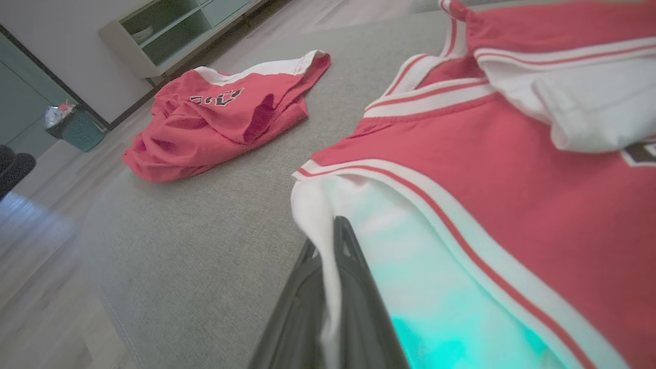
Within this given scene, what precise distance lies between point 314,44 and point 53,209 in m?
1.83

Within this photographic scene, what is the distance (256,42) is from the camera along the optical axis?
1.82 metres

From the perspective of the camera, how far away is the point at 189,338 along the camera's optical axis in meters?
0.16

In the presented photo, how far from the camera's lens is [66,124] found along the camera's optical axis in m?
1.58

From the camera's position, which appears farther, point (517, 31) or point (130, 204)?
point (130, 204)

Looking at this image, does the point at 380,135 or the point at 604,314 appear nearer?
the point at 604,314

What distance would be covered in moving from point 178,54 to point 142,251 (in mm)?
2098

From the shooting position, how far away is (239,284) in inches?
6.19

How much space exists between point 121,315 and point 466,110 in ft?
0.98

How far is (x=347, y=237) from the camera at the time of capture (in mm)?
88

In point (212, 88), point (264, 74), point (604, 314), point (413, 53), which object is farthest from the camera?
point (212, 88)

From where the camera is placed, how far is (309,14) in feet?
5.93

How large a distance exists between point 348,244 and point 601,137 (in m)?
0.12

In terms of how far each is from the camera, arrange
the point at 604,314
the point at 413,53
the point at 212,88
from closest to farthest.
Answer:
the point at 604,314 → the point at 413,53 → the point at 212,88

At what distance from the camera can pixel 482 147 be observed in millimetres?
127

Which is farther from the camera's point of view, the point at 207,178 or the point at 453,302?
the point at 207,178

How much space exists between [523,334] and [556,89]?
110 mm

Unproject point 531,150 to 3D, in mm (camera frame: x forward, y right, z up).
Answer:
(116, 95, 25)

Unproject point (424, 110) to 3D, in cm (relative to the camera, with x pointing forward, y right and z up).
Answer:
(15.6, 6.0, 5.9)

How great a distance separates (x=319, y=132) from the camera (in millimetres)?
203

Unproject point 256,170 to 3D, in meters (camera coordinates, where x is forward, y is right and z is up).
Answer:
(0.207, -0.059, 0.028)

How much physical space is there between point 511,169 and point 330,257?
3.82 inches

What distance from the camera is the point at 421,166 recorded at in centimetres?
12.7
